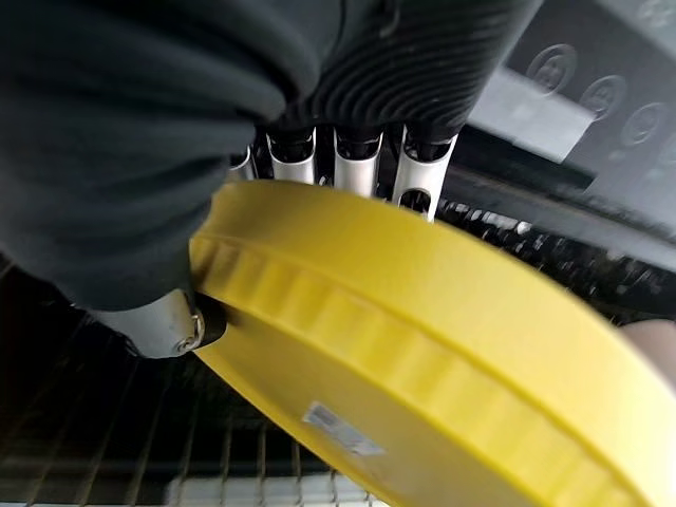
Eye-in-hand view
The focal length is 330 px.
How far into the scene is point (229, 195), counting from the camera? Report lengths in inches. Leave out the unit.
4.0
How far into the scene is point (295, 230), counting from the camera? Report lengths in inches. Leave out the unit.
3.3
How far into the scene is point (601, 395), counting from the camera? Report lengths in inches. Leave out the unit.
2.9
